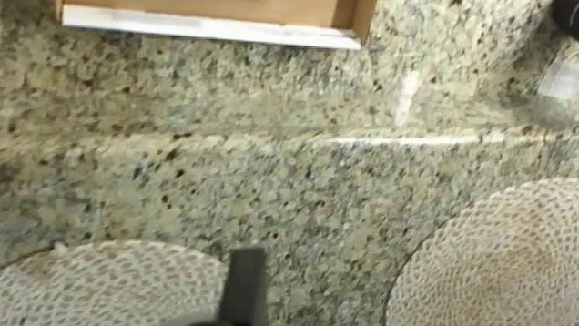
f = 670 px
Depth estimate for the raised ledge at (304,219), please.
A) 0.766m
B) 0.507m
A)
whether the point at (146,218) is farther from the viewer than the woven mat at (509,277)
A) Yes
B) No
B)
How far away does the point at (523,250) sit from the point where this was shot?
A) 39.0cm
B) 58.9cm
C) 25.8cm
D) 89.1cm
D)
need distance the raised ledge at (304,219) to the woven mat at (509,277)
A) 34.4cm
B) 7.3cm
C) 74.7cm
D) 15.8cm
A)
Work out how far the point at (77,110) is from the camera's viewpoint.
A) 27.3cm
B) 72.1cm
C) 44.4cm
B)
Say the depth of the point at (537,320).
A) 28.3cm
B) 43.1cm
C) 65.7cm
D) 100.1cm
D)
